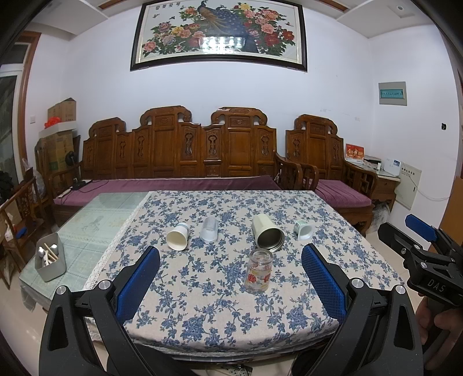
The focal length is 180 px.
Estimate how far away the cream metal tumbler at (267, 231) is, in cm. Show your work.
Actual span ≈ 8.7 cm
Opposite edges: (255, 243), (275, 224)
Apparent span = √((275 − 255)² + (243 − 224)²) = 28 px
Depth = focal length × actual span ÷ apparent span = 180 × 8.7 ÷ 28 = 55.9 cm
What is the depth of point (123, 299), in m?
0.06
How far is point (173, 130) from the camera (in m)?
1.53
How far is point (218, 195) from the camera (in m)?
0.95
